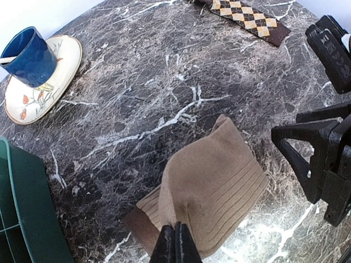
Q1. Tell me the distance between the camera and the blue cup at <27, 54>. (Unit: inches) Answer in a sentence.
A1. It's about 8.7 inches away.

Q2. Does the gap between the lens and the plate at <57, 74> exceed 20 inches?
A2. No.

Q3. What depth does the camera see the green tray at <22, 219> at, in inches? Answer in a sentence.
A3. It's roughly 5.8 inches from the lens.

Q4. i need the depth for the surface at <269, 37>
(Unit: inches) Tell me briefly.
A4. Estimated at 10.8 inches.

Q5. Camera-to-surface at <293, 137> range, in inches? Tell me briefly.
A5. About 5.3 inches.

Q6. Estimate the camera's range to the surface at <133, 213>. (Unit: inches) Tell me briefly.
A6. 8.4 inches from the camera.

Q7. What distance is the surface at <27, 202> from the camera at, in inches? Tell me briefly.
A7. 6.8 inches.

Q8. Estimate the distance from the camera to the surface at <291, 240>. (Unit: inches) Tell me briefly.
A8. Close to 7.1 inches.

